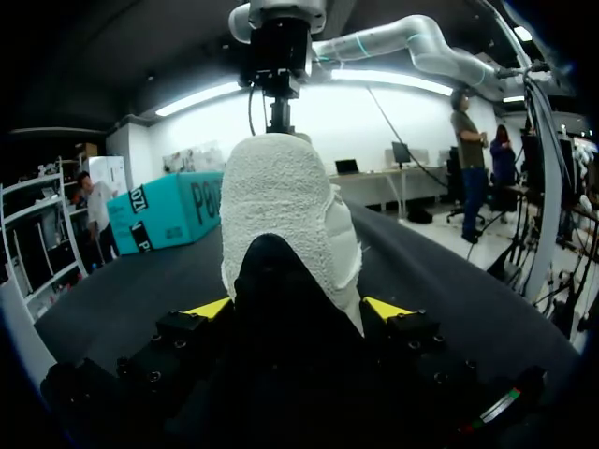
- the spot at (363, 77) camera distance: 2514 millimetres
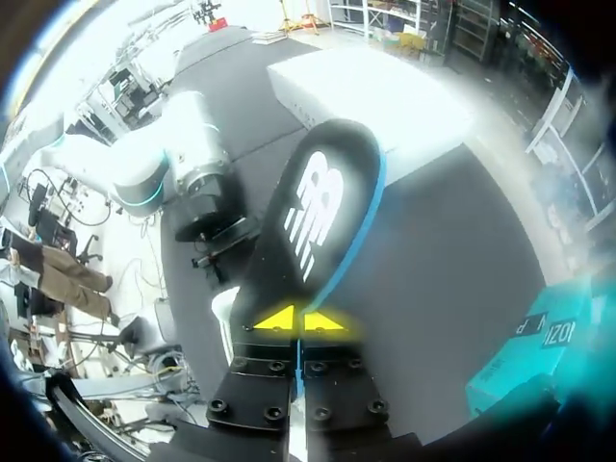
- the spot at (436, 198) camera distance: 289 millimetres
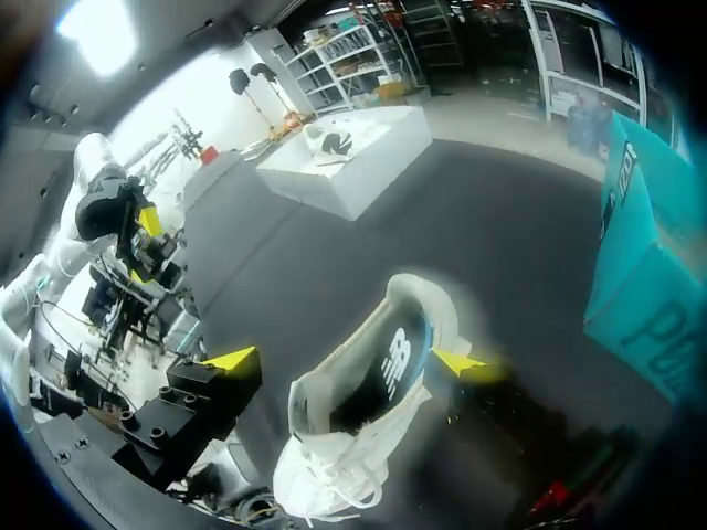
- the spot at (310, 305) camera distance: 347 millimetres
